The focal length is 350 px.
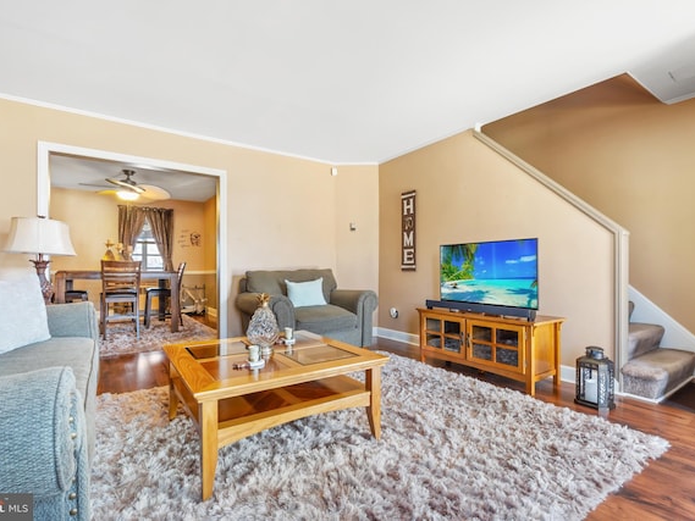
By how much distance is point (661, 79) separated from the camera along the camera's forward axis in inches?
109

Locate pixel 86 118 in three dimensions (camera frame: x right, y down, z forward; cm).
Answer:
(-246, -133, 325)

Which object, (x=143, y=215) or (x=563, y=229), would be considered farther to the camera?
(x=143, y=215)

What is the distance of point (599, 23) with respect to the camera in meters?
2.10

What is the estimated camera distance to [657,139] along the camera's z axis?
321 cm

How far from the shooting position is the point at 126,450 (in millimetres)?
1670

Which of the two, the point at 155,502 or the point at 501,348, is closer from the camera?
the point at 155,502

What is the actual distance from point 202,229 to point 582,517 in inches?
287

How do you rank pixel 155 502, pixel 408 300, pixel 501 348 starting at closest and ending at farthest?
pixel 155 502 → pixel 501 348 → pixel 408 300

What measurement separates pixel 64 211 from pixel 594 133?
7756mm

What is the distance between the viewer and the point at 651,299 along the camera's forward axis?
3265 mm

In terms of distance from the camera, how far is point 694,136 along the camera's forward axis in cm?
302

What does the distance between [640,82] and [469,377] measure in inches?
106

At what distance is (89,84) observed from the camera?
2.77 m

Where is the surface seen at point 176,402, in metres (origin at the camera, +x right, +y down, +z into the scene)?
(-0.98, 0.81, 2.01)

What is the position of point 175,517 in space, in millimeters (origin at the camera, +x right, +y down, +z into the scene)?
(-611, 912, 1236)

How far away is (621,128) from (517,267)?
189cm

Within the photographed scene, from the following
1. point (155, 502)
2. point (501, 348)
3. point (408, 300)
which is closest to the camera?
point (155, 502)

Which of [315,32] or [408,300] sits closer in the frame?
[315,32]

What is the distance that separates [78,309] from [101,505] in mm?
1299

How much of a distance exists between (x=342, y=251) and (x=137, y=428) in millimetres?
3287

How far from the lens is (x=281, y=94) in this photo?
2956mm

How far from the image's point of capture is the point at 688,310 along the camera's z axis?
305cm
